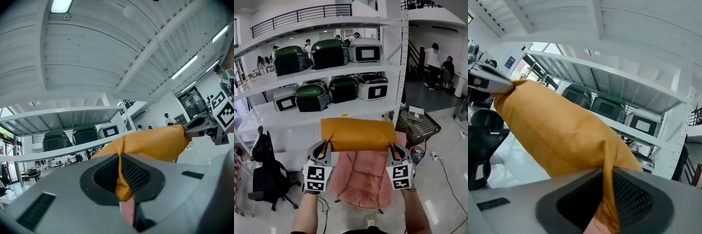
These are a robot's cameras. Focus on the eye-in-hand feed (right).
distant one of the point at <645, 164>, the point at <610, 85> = The point at <610, 85>.
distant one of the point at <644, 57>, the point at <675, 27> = The point at <644, 57>.
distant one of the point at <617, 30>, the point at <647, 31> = The point at <617, 30>.
